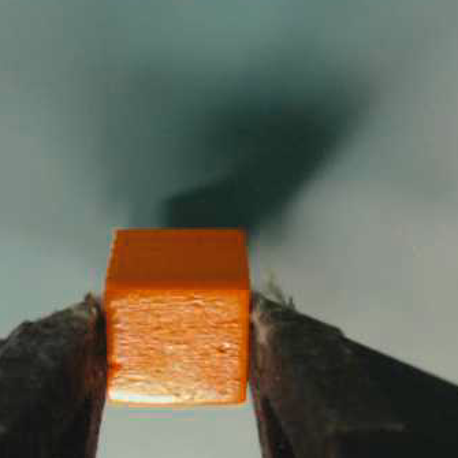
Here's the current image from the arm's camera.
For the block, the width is 22 mm.
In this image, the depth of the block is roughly 139 mm.
